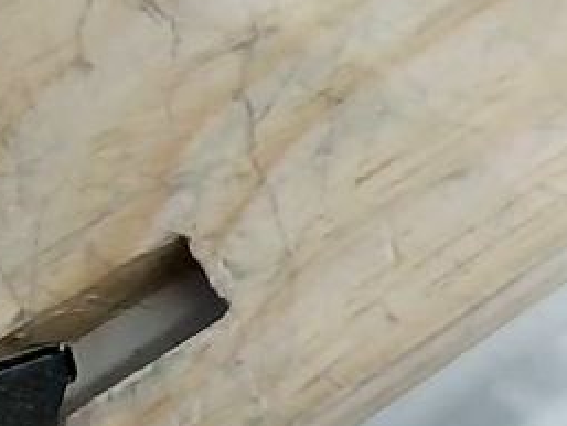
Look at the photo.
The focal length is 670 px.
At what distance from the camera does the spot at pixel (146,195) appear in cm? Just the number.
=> 10.6
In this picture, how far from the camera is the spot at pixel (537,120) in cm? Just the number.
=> 10.3
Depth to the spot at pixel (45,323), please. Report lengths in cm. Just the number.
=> 10.3
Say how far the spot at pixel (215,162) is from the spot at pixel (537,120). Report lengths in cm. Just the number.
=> 5.0
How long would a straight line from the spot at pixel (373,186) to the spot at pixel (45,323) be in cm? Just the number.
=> 5.2
